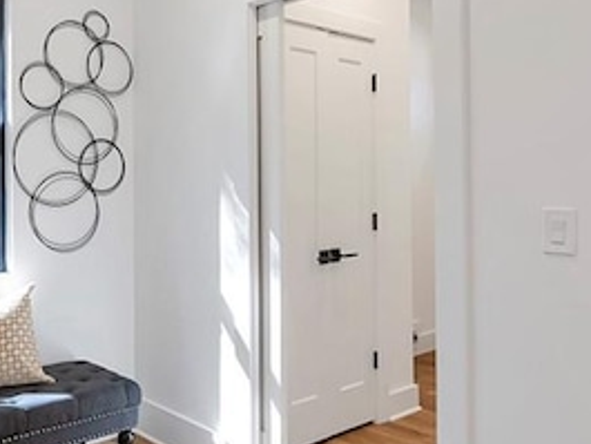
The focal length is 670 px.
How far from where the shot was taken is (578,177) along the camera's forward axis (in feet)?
6.61

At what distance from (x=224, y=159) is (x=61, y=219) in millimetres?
895

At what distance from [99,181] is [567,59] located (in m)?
2.21

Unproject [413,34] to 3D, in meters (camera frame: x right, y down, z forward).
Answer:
(0.85, -1.43, 5.25)

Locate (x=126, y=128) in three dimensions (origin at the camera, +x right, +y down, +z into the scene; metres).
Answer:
(-0.91, -0.50, 3.43)

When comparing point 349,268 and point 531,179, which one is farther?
point 349,268

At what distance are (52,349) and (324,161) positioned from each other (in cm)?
167

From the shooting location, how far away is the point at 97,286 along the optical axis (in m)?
3.34

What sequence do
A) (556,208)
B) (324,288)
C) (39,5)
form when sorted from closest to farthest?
(556,208)
(39,5)
(324,288)

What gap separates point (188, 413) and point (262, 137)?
1.39 metres

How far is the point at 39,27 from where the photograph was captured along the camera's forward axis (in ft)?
9.92

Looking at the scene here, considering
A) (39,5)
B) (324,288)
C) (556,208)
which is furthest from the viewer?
(324,288)

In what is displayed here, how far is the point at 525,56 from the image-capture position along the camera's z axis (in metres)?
2.08

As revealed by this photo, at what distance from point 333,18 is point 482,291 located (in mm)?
1851

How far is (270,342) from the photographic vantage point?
2.95 meters

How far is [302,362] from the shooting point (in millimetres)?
3445

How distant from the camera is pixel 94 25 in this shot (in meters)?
3.25

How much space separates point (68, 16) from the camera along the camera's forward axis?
3.14 metres

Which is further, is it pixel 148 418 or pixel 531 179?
pixel 148 418

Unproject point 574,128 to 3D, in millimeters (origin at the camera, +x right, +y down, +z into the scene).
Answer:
(742, -265, 2011)

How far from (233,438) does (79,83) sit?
1838 millimetres

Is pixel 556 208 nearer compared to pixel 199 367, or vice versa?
pixel 556 208

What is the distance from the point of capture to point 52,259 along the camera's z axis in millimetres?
3135
